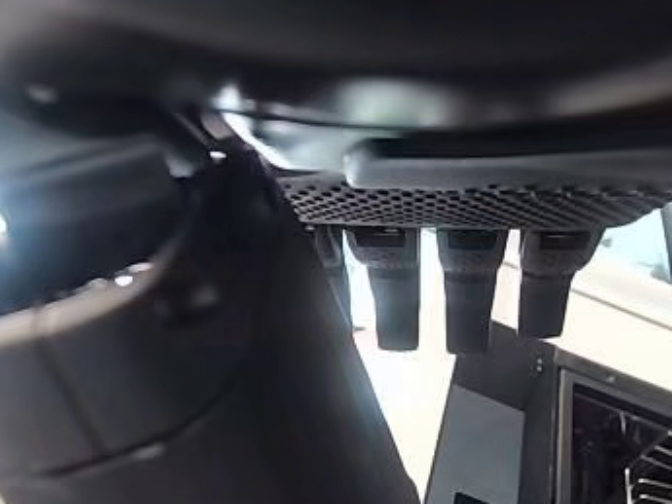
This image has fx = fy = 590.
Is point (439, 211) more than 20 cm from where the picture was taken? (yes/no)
No
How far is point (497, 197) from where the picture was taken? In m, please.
The distance from the camera to point (497, 197) is 0.079 m.
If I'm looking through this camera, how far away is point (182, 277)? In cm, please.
The camera is separated from point (182, 277) by 5.0 cm.
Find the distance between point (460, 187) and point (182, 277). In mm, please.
Measured point to point, point (460, 187) and point (182, 277) are 31 mm apart.
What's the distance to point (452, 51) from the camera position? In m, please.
Relative to the camera, point (452, 51) sits at a depth of 0.048 m.
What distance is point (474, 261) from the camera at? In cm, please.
In camera coordinates, point (474, 261) has a depth of 15.1 cm.
